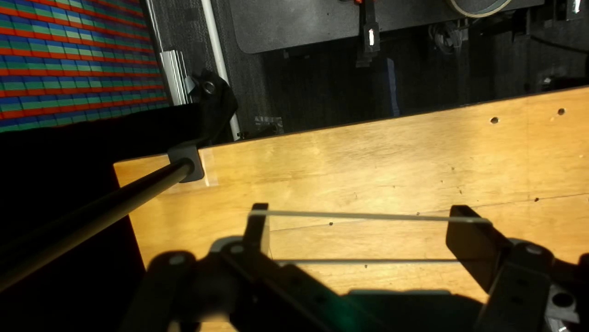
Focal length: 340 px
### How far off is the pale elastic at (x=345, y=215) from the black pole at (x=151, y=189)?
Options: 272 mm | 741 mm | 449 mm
272 mm

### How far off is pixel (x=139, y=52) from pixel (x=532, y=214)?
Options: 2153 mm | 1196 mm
1196 mm

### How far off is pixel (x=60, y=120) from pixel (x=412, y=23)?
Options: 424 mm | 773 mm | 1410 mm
773 mm

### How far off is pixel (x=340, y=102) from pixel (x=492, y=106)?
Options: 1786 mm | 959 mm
959 mm

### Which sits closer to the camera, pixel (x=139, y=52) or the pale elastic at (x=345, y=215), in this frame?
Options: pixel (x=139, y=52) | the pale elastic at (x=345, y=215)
the pale elastic at (x=345, y=215)

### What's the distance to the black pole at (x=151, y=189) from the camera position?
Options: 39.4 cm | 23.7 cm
39.4 cm

